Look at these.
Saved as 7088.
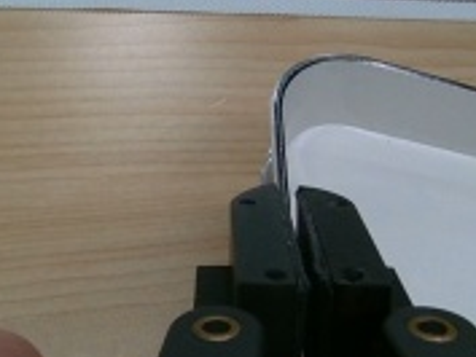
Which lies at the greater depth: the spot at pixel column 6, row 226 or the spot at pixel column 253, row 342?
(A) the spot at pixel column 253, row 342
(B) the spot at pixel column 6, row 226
(B)
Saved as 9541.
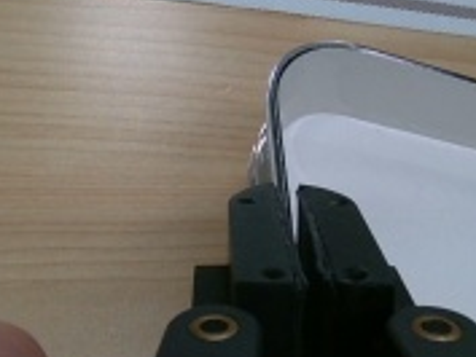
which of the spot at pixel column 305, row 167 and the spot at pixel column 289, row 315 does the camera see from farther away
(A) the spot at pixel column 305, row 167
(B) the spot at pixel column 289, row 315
(A)
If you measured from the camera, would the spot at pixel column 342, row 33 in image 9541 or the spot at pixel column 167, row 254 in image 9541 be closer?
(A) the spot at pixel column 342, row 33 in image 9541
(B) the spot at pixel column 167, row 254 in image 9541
(B)
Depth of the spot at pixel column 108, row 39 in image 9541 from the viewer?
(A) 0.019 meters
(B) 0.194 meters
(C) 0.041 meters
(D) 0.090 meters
(B)
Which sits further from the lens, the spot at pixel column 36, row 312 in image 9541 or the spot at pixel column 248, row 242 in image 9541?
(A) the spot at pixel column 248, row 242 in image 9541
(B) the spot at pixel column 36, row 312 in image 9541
(B)
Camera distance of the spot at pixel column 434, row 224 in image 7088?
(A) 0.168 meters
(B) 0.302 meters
(A)
